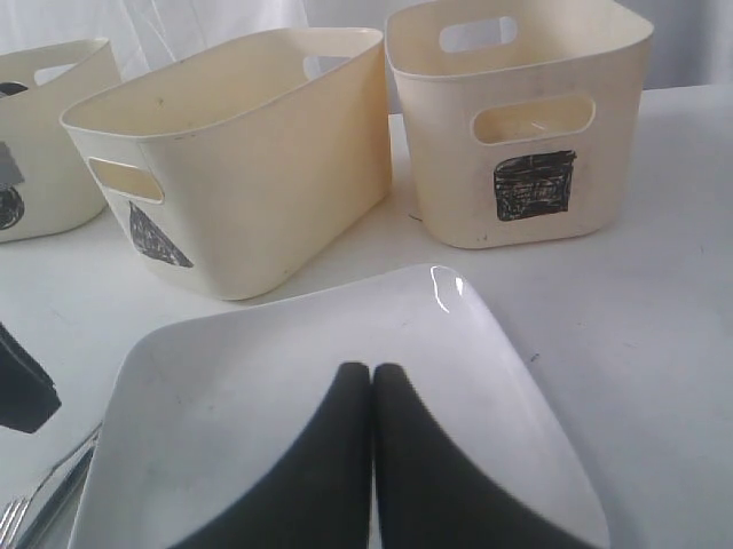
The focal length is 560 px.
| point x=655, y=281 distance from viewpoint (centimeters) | 39.2 |
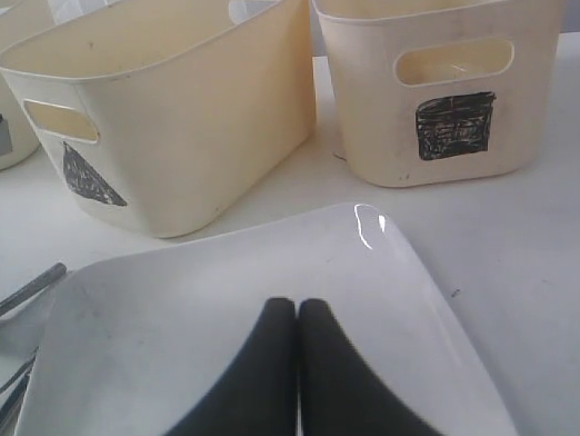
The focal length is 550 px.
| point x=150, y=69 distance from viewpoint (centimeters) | 31.3 |
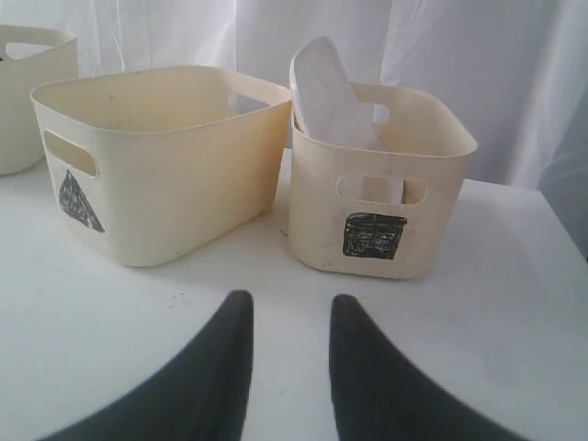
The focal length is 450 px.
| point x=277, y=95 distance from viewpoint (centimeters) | 54.3 |
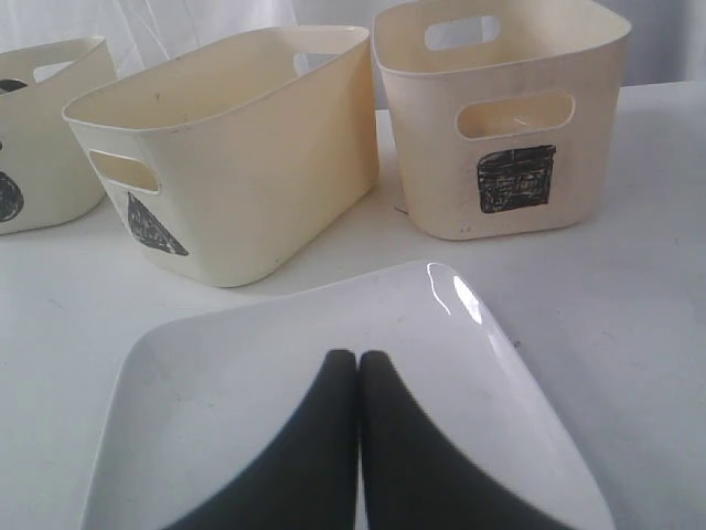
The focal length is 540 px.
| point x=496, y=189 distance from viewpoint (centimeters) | 40.4 |
